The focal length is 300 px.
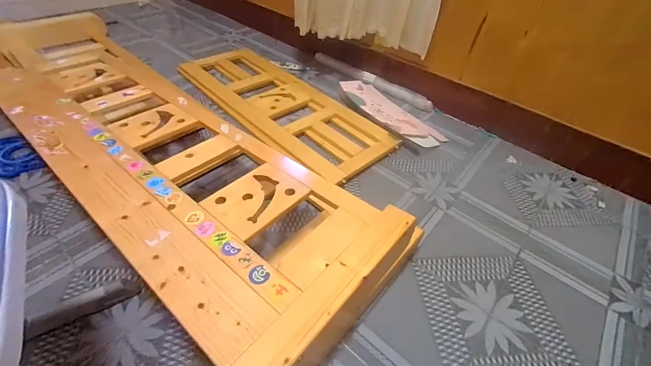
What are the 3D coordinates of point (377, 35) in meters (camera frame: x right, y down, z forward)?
(0.233, -0.657, 1.362)

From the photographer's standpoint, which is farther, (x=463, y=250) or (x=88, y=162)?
(x=463, y=250)

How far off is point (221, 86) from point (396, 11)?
0.780 meters

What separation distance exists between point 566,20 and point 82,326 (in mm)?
1569

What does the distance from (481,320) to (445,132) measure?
0.792 meters

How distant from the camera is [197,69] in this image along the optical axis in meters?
1.373

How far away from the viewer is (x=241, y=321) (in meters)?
0.496

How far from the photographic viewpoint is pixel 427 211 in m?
0.963

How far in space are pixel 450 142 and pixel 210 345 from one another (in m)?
1.108

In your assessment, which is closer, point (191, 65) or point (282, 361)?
point (282, 361)

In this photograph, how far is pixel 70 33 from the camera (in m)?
1.522

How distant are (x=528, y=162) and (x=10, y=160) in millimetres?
1785

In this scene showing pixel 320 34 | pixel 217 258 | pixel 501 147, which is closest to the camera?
pixel 217 258

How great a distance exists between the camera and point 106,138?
0.863 m

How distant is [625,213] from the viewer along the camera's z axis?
1.005 metres

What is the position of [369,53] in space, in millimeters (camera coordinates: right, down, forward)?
(209, -619, 1458)

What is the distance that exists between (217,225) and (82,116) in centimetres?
67.5

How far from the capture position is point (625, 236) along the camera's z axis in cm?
94.5

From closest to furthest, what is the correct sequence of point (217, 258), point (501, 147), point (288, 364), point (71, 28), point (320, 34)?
point (288, 364)
point (217, 258)
point (501, 147)
point (320, 34)
point (71, 28)

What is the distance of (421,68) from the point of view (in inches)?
51.28

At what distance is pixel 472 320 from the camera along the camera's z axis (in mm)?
719

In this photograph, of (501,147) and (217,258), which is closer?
(217,258)

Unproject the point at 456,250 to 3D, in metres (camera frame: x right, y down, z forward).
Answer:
(0.390, 0.201, 0.889)
